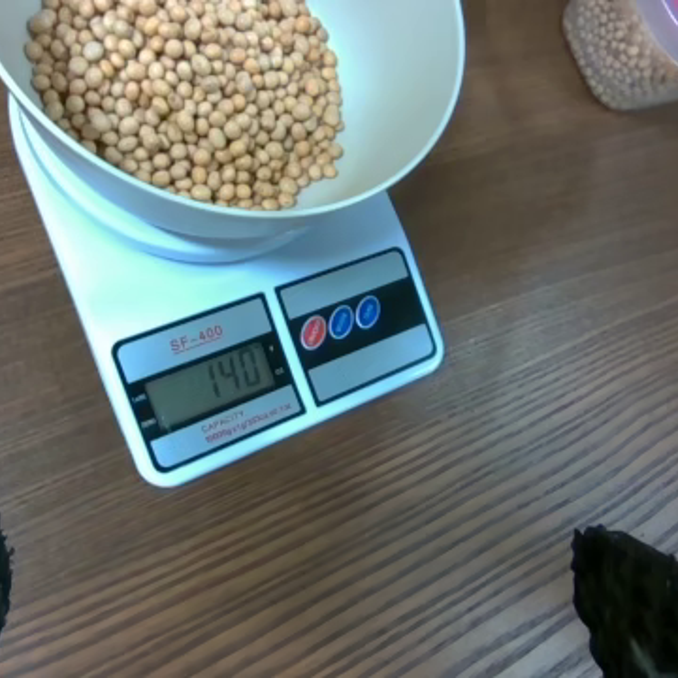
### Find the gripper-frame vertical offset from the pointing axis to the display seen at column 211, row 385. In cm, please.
5.6 cm down

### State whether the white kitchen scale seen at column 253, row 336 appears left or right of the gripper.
left

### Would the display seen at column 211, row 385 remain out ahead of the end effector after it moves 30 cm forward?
no

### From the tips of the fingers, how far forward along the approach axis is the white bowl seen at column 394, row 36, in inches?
8.3 in

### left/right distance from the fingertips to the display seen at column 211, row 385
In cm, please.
3.9 cm to the left

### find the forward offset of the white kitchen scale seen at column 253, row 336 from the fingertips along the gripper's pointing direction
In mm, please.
165 mm

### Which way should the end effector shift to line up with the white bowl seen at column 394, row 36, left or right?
right

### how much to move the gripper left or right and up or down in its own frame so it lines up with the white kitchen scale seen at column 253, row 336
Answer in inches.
0.9 in to the left, 1.6 in down

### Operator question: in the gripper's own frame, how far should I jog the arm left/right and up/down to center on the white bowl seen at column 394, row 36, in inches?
1.4 in to the right, 2.9 in up

